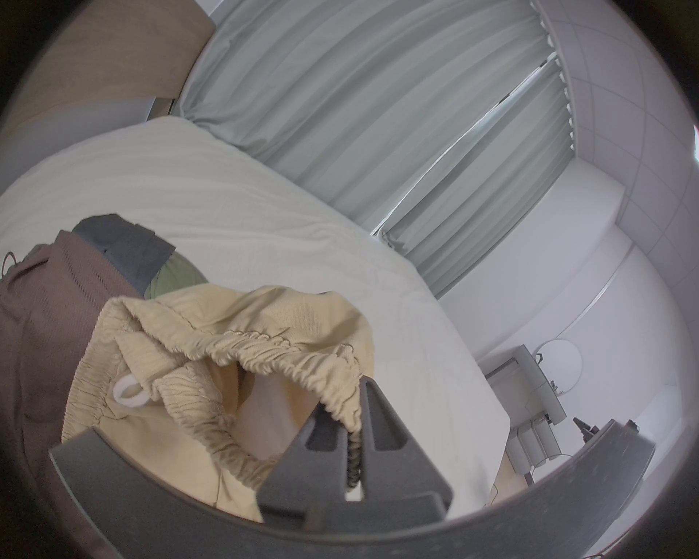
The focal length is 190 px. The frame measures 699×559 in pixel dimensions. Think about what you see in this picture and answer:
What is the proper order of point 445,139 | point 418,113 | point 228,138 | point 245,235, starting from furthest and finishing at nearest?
point 445,139 > point 418,113 > point 228,138 > point 245,235

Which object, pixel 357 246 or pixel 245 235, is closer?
pixel 245 235

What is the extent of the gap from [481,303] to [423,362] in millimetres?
1827

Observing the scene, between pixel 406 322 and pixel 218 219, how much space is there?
639mm

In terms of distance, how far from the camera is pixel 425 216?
133.2 cm

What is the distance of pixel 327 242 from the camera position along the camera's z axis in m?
0.671

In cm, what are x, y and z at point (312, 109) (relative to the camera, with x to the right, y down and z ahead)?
(-18.4, -85.9, 74.2)

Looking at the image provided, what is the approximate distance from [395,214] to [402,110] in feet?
2.247

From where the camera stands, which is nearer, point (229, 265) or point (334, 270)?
point (229, 265)

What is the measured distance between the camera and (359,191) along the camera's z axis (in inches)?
44.34

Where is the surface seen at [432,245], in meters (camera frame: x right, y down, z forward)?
(0.772, -0.317, 1.653)

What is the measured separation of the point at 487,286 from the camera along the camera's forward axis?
1.825 m

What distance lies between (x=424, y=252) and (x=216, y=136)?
68.74 inches

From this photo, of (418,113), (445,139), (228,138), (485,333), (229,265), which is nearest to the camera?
(229,265)

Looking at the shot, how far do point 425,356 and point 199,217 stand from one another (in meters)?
0.712

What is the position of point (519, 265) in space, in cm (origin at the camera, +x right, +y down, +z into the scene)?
(185.1, -16.1, 161.5)

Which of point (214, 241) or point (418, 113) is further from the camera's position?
point (418, 113)

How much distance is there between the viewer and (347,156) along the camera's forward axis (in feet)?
3.095

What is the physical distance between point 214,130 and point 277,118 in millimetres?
315

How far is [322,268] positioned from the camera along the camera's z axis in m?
0.513

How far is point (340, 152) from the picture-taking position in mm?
921

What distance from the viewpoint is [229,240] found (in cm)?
33.1

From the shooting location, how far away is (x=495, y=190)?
4.246ft
